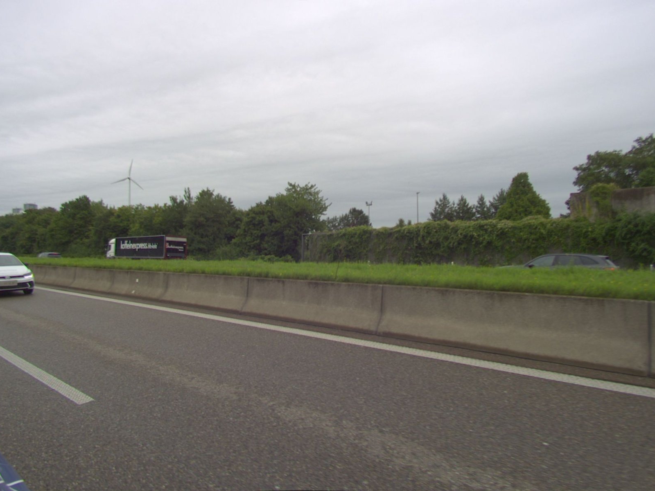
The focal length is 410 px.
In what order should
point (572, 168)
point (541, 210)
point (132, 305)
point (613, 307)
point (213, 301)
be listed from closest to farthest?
point (613, 307) → point (213, 301) → point (132, 305) → point (541, 210) → point (572, 168)

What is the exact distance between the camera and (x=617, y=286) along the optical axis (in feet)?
17.3

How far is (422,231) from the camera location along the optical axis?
3713cm

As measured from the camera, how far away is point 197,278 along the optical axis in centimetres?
1035

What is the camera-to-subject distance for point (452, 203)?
56595 millimetres

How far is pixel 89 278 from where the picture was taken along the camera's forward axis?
577 inches

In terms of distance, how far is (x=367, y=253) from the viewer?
41.4m

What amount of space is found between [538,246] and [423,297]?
2907 cm

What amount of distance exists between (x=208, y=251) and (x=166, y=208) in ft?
59.1

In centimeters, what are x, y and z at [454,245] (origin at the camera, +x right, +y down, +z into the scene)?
(1078, 1, 3558)

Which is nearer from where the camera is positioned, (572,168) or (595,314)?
(595,314)

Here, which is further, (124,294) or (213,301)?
(124,294)

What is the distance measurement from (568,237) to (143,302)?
29883 mm

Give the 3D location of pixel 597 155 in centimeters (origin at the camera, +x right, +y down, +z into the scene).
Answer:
(2797, -913, 4397)

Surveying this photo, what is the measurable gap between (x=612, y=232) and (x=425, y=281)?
28.0m

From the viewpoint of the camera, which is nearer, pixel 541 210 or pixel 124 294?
pixel 124 294

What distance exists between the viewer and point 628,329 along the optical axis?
4945 mm

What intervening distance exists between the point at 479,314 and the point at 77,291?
14605mm

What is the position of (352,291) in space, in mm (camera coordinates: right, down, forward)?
(437, 798, 7377)

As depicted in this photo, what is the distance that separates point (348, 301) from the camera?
740 centimetres

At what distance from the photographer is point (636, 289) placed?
516cm

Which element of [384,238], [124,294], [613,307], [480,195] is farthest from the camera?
[480,195]

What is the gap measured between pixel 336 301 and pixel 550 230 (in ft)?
94.4
